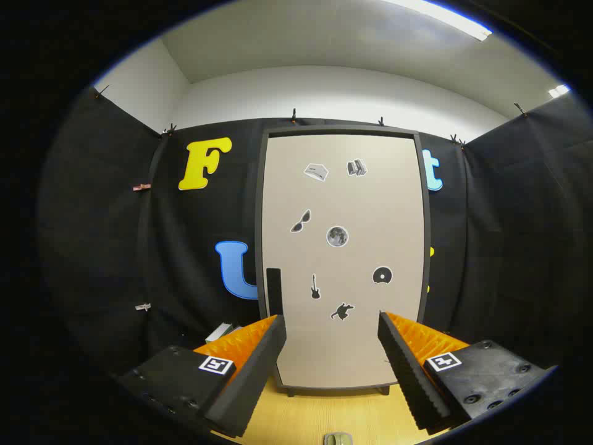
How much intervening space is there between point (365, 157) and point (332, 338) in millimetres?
463

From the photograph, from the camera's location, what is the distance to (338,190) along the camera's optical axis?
1.314 feet

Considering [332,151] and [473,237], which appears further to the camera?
[473,237]

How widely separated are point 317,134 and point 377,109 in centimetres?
94.9

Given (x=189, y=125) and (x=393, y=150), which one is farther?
(x=189, y=125)

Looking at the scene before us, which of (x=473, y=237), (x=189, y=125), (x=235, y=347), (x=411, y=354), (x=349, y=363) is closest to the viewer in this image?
(x=411, y=354)

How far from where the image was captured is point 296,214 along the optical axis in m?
0.41

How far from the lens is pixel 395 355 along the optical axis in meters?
0.09

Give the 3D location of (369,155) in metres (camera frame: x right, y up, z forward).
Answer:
(0.153, 0.170, 0.398)

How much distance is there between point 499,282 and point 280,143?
1300mm

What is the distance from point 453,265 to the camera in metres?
0.91

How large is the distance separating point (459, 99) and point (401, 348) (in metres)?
2.03

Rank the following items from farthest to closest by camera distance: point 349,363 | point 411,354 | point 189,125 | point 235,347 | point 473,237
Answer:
point 189,125, point 473,237, point 349,363, point 235,347, point 411,354

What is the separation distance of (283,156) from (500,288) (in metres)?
1.29

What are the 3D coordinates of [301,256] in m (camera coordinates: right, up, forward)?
(0.008, -0.077, 0.398)

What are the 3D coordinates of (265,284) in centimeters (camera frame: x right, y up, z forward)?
(-6.9, -14.6, 40.1)

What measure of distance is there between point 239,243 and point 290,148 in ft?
1.91

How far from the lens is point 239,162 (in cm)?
92.9

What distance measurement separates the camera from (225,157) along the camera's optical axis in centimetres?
93.4

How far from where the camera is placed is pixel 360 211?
39.0 centimetres

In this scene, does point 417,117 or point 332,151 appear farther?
point 417,117

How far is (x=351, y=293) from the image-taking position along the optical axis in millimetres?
377

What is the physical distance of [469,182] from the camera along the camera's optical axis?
902 millimetres
